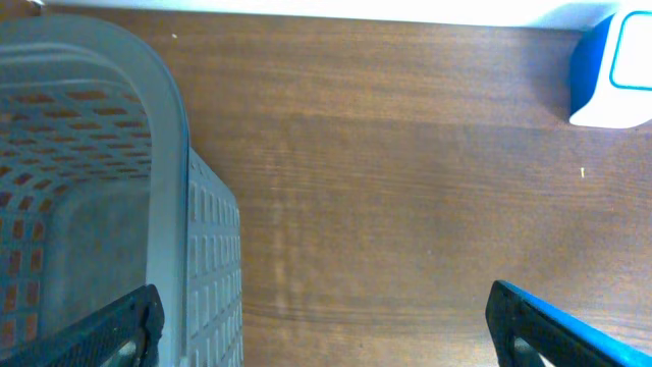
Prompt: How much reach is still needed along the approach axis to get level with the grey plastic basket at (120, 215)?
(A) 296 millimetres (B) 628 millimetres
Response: A

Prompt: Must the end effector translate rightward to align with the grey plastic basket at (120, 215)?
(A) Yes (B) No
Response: B

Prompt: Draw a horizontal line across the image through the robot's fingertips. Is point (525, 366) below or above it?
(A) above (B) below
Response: B

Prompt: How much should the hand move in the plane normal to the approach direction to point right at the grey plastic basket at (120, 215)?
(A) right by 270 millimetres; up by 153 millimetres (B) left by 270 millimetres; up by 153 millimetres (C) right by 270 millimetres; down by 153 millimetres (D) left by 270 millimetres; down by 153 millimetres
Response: D

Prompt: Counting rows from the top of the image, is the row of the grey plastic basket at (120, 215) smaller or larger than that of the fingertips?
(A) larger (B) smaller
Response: B

